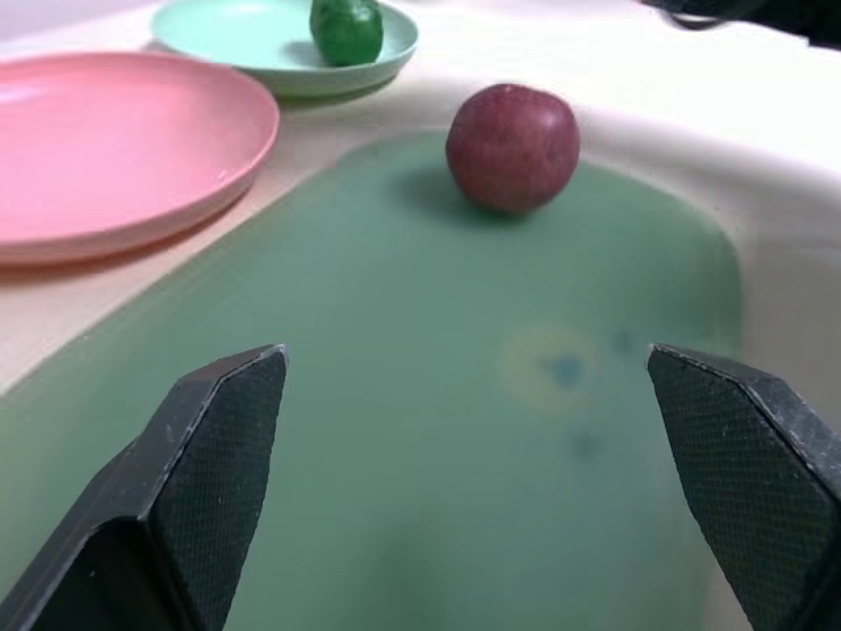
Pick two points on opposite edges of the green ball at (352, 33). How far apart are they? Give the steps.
Real span ≈ 5.1 cm
Edge pixels: (312, 33), (383, 33)
Span in the image = 383 − 312 = 71 px
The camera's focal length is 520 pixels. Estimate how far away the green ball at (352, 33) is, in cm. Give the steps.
Distance from the camera = focal length × real span / span in the image = 520 × 5.1 / 71 = 37.4 cm
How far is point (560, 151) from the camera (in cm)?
22.9
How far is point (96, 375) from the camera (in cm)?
17.9
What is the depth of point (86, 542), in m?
0.052
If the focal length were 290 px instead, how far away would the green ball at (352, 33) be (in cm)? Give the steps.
Distance from the camera = focal length × real span / span in the image = 290 × 5.1 / 71 = 20.8 cm
